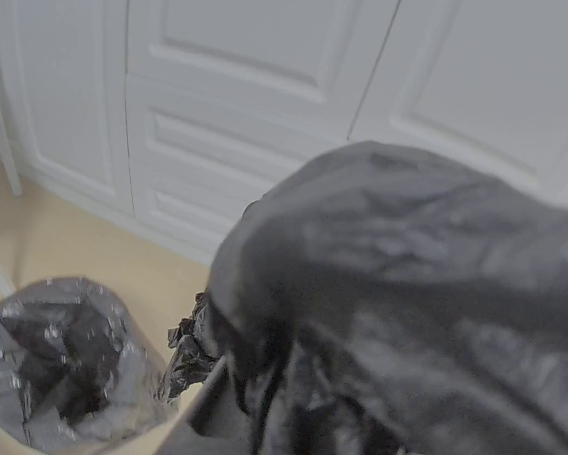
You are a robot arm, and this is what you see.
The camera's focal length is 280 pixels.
[request] How far is the surface at (338, 31) located from the surface at (140, 289)?
[reply] Looks like 656 millimeters.
[request] Distance of the surface at (159, 43) from the lens?
[reply] 362 millimeters, roughly.
[request] Depth check: which is nearer the camera, the surface at (31, 203) or the surface at (18, 242)?
[reply] I'd say the surface at (18, 242).
[request] depth of the surface at (338, 31)
[reply] Estimated at 311 millimeters.
[request] What distance separates the surface at (414, 95) from the camera?
[reply] It's about 346 millimeters away.
[request] Is the camera closer to the surface at (282, 164) than to the surface at (140, 289)? Return a boolean.
[reply] true
